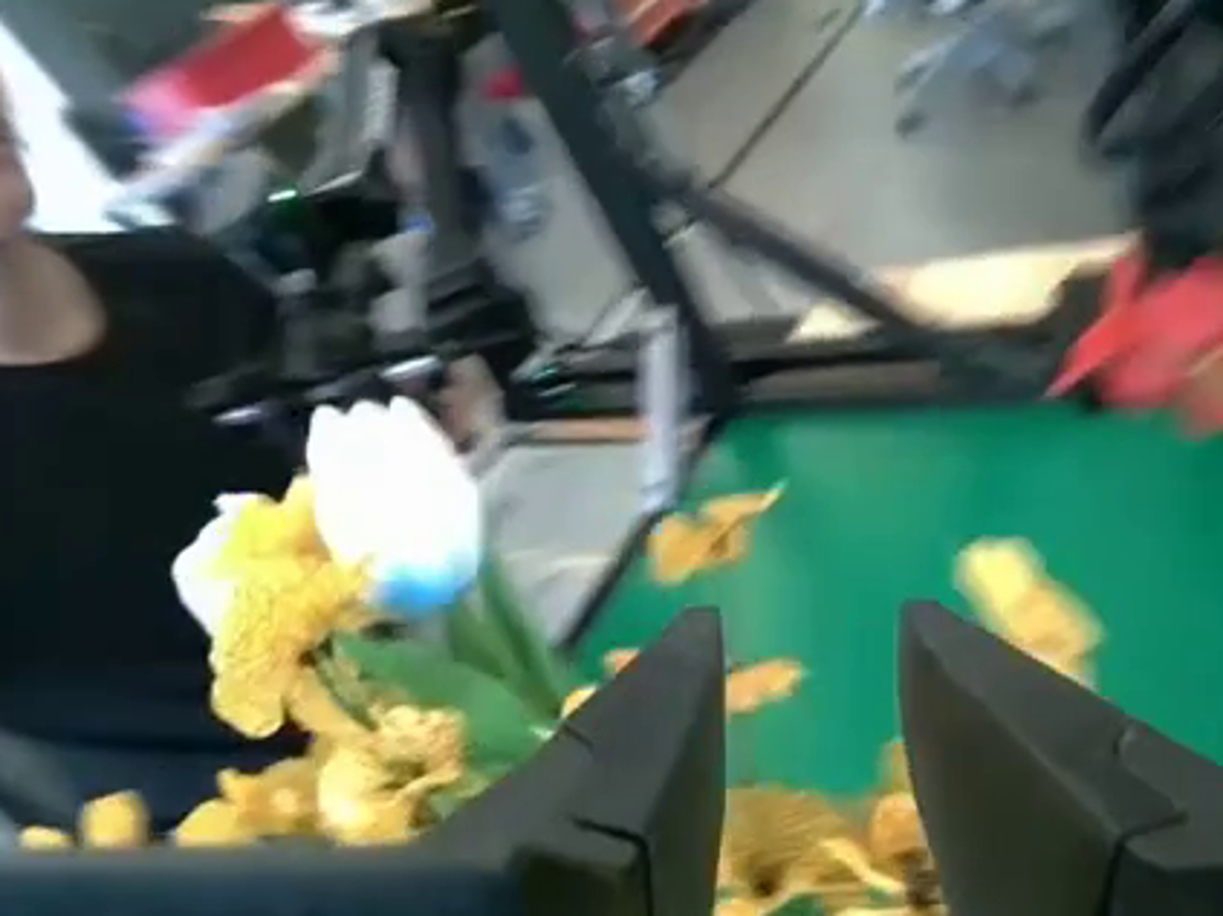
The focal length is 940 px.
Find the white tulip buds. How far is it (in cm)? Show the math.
Position in the image: (400, 501)
Edge pixels: (319, 522), (481, 492)
Size in pixels = √((481 - 319)² + (522 - 492)²) = 165 px
Actual size ≈ 3.5 cm
Distance from the camera = focal length · actual size / size in pixels = 940 · 3.5 / 165 = 19.9 cm
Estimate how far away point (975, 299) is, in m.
0.720
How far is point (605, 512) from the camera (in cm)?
75.2
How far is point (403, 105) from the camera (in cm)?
85.2
